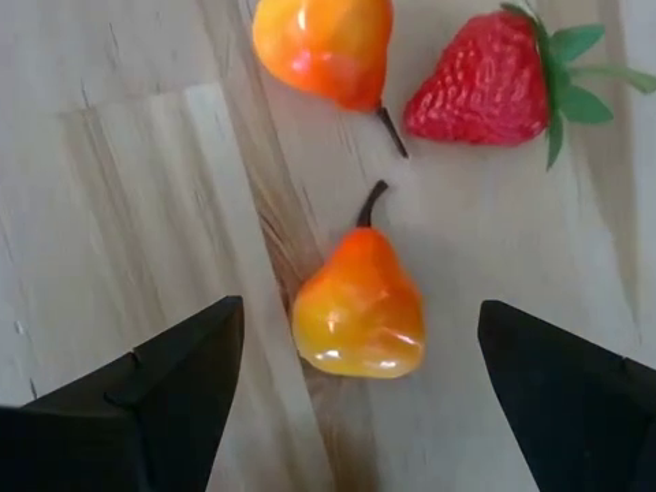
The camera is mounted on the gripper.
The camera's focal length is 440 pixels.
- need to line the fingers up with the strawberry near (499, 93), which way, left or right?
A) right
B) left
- A) right
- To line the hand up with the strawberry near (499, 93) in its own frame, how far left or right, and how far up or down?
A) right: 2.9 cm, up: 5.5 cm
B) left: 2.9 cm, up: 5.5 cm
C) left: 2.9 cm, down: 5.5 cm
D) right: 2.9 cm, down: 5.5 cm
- A) right: 2.9 cm, up: 5.5 cm
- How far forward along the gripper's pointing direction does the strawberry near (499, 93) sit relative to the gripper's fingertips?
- 0.8 cm.
